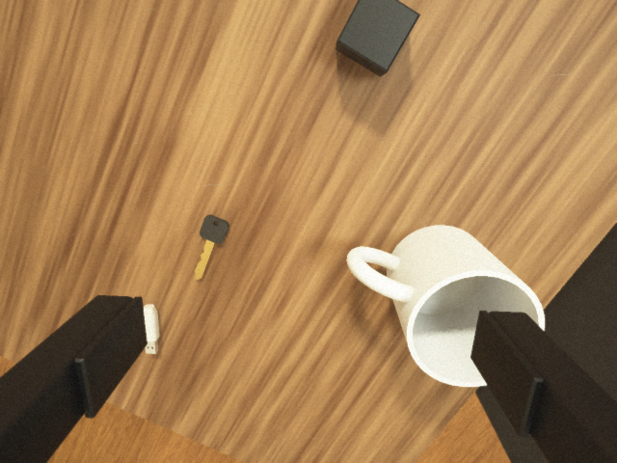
the camera and the block at (x=376, y=33) less than 9.1 cm apart? Return a boolean. Answer: false
Estimate the camera's range to the mug at (x=451, y=304). Answer: 27.8 cm
Let me check the distance from the mug at (x=451, y=304) to the plug at (x=151, y=328). Answer: 22.8 cm
Need the closer of the point at (x=13, y=21) and the point at (x=569, y=309) to the camera. Answer: the point at (x=13, y=21)
